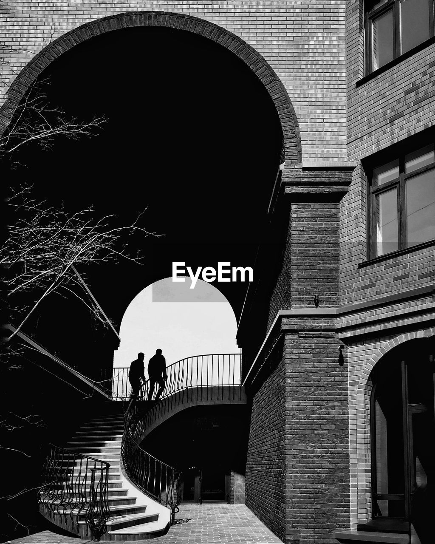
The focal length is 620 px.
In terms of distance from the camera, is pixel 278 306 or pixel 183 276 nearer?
pixel 278 306

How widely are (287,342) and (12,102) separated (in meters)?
6.90

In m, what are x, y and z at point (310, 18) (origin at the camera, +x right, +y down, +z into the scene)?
(1.74, -4.75, 11.62)

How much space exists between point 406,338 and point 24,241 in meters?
6.51

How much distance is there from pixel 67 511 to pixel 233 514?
605 cm

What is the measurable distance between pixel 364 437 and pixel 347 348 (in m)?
1.41

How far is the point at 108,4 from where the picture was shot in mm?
12227

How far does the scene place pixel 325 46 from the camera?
11430 millimetres

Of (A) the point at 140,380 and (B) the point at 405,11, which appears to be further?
(A) the point at 140,380

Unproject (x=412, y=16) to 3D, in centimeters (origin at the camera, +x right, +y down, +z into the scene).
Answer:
(317, -415, 1008)

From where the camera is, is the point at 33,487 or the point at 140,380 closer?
the point at 33,487

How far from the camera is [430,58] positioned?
9508 millimetres

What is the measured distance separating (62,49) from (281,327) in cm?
682

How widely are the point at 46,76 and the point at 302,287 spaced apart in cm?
653

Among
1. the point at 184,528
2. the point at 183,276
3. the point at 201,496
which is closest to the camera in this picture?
the point at 184,528

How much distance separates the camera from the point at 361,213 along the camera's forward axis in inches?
403

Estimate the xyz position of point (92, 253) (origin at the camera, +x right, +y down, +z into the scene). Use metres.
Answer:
(-1.91, -0.28, 9.49)

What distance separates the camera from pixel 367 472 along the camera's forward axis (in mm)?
9328

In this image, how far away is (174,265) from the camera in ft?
84.0

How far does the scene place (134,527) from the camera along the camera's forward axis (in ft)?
36.3

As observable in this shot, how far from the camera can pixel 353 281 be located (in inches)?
397

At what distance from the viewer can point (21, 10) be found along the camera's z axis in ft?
40.0

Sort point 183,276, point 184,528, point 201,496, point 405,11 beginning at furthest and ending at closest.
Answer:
point 183,276
point 201,496
point 184,528
point 405,11
